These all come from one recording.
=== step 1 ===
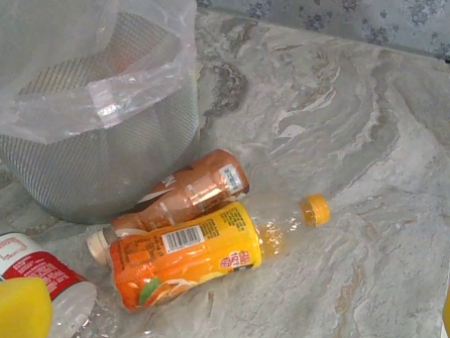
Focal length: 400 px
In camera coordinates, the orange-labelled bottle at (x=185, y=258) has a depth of 33.5 centimetres.
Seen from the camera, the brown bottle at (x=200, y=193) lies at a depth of 38.0 centimetres.
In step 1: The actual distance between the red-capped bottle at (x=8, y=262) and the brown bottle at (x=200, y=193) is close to 17.1 centimetres.
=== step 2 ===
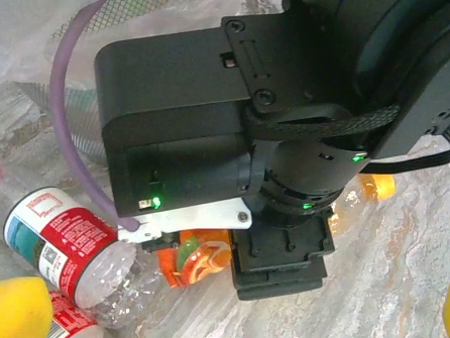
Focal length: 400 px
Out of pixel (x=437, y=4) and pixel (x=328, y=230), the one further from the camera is pixel (x=328, y=230).
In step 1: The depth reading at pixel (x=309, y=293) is 36.8 centimetres.
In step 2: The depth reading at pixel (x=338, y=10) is 11.0 centimetres.
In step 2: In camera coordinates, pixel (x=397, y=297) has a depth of 32.0 centimetres.
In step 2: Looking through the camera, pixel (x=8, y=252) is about 38.4 centimetres away.
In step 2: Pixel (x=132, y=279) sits 35.4 centimetres from the camera.
